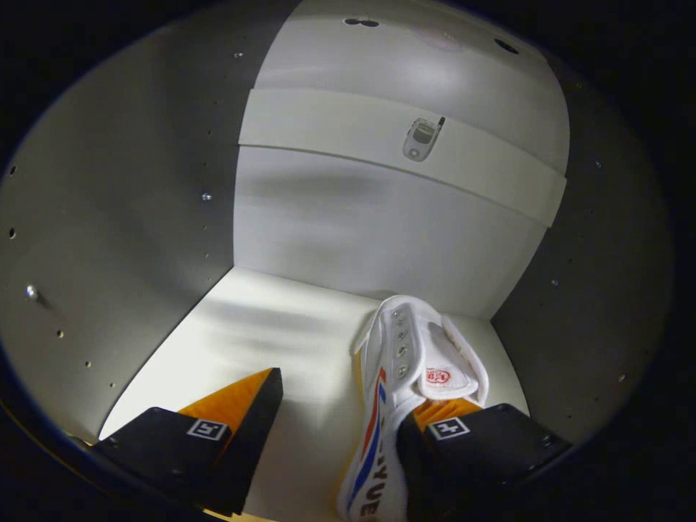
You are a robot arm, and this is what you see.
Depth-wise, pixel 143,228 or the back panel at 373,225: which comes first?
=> Going with pixel 143,228.
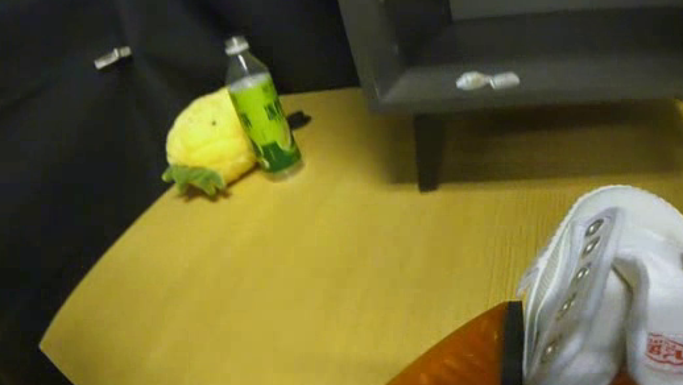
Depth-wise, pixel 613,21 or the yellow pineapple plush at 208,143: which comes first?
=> Going with pixel 613,21.
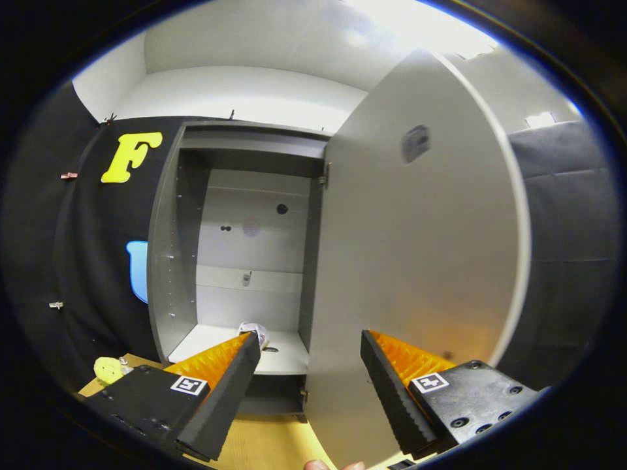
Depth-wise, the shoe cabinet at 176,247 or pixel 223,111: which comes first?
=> Going with the shoe cabinet at 176,247.
